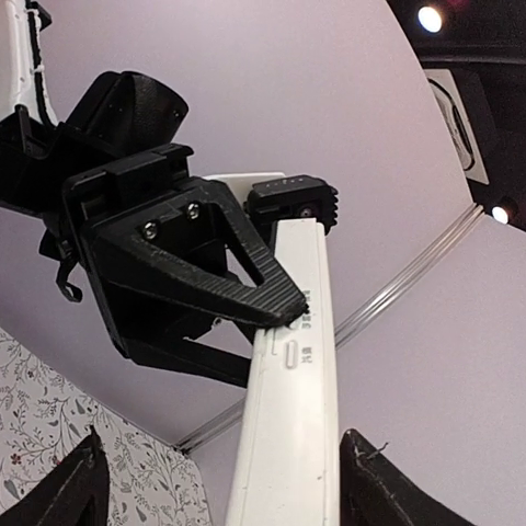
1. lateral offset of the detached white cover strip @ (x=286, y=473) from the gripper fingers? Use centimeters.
right 1.4
